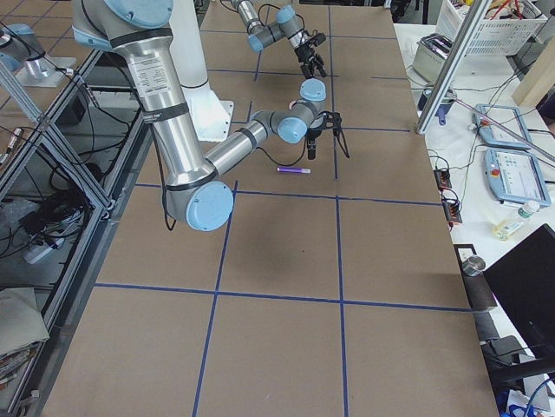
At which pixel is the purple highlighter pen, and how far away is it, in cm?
(300, 170), 131.1 cm
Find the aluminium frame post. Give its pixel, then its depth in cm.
(453, 69), 117.0 cm
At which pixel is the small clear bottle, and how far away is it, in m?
(505, 228), 1.208 m
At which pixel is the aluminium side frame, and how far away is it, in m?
(68, 162), 1.749 m
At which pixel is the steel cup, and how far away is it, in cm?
(473, 266), 108.4 cm
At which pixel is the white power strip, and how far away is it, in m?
(40, 252), 1.880 m
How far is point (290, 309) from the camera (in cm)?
99.5
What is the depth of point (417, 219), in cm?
118.3
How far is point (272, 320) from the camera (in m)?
0.978
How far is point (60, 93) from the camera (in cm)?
166.4
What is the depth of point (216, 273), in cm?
106.0
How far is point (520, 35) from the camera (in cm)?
189.4
